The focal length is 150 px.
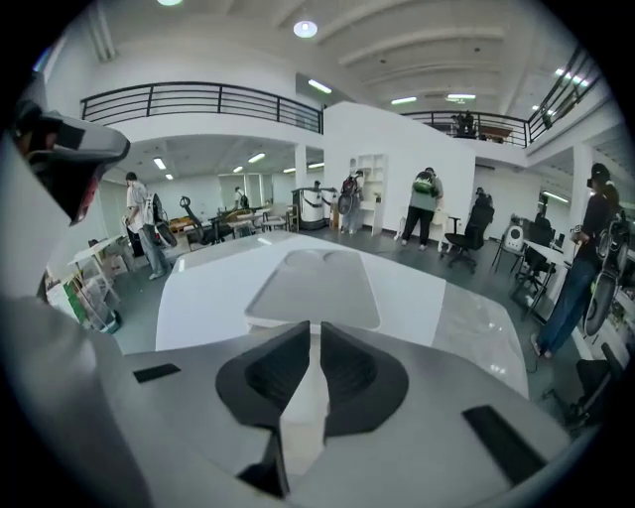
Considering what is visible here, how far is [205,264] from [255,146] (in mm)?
4721

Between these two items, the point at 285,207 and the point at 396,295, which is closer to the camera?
the point at 396,295

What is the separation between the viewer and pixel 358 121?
297.1 cm

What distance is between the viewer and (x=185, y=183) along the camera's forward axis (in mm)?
4332

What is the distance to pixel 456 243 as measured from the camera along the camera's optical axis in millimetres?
1785

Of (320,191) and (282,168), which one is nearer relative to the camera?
(320,191)

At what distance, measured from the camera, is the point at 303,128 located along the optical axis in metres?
3.502

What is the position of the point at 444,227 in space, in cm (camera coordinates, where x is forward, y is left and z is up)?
(228.9, -233.2, 44.8)

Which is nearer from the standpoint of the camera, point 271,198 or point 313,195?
point 313,195

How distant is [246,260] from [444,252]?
10.418 ft

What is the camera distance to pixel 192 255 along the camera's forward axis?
0.620 metres

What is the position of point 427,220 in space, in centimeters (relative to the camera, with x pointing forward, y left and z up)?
(239.0, -201.1, 57.5)

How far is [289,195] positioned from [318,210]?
2.680 m

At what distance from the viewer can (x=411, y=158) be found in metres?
2.550

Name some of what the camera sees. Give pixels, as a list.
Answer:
- box (313, 289)

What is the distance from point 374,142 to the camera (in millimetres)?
2927

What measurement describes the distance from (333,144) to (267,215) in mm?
2882

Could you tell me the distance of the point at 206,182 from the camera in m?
4.865
